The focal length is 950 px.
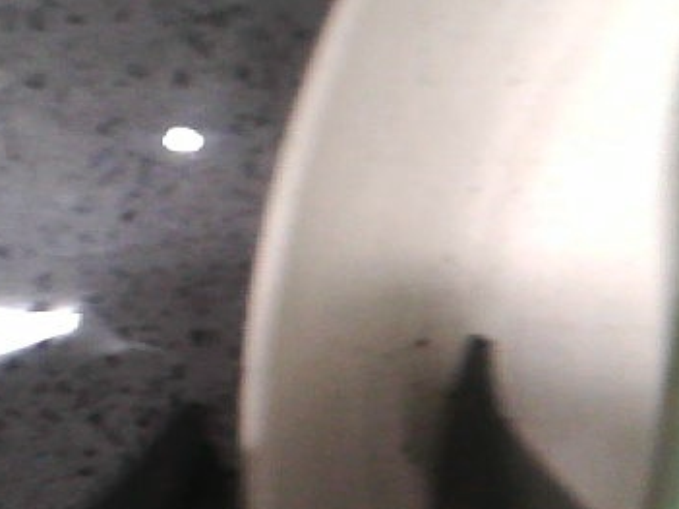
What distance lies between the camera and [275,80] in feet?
0.43

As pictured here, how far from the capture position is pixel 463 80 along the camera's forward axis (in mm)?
119

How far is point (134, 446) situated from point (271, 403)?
3.3cm

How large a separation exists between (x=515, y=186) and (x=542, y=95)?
1.3 cm

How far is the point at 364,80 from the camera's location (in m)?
0.11

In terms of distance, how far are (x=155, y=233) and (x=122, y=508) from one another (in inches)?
1.85

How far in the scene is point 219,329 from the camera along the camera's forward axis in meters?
0.13

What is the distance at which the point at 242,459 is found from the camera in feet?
0.36

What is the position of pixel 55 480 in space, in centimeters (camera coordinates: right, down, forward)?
(-3.9, 3.1, 13.1)

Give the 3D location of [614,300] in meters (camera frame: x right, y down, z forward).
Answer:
(0.039, 0.007, 0.133)

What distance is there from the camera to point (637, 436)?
13.7 centimetres

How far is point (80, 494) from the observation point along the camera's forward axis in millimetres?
132

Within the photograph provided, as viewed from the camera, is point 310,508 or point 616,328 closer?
point 310,508

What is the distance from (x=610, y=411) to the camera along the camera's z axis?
13.6cm

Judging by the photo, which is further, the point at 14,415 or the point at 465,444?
the point at 14,415

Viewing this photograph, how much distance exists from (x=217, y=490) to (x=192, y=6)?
0.208 feet

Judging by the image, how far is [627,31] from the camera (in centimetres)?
12.9

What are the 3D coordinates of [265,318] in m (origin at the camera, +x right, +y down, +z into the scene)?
(-0.008, 0.007, 0.107)
